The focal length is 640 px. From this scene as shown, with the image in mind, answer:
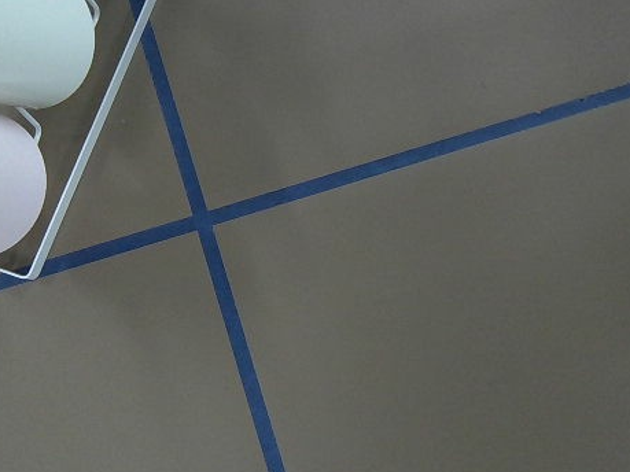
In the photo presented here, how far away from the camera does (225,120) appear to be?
416 mm

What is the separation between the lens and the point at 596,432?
408 mm

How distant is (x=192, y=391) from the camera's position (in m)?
0.40

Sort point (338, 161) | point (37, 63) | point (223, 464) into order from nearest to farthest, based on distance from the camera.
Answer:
point (37, 63), point (223, 464), point (338, 161)

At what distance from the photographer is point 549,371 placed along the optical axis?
411 mm

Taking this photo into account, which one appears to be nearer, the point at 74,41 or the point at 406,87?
the point at 74,41

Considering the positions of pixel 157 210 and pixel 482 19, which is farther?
pixel 482 19

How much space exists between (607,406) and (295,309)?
20.5cm

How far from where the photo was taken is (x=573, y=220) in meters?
0.42

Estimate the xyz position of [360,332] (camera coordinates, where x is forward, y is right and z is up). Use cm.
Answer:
(40.6, 2.8, -6.1)

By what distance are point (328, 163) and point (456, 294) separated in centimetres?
11.7

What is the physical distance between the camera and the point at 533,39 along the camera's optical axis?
43.6 centimetres

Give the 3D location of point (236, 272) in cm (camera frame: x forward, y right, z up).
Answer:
(40.6, -5.0, -2.3)

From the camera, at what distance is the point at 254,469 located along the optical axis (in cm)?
39.3

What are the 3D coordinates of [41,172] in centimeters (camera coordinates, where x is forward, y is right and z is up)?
(31.4, -13.7, 3.2)

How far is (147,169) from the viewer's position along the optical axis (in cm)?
41.0

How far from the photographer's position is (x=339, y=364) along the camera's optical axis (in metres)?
0.40

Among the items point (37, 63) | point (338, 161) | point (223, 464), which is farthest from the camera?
point (338, 161)

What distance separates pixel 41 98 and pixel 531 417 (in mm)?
341

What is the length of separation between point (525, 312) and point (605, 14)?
21.2cm

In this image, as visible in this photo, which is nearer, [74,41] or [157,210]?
[74,41]

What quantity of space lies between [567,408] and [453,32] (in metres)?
0.26

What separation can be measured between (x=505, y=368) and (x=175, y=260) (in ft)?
0.72
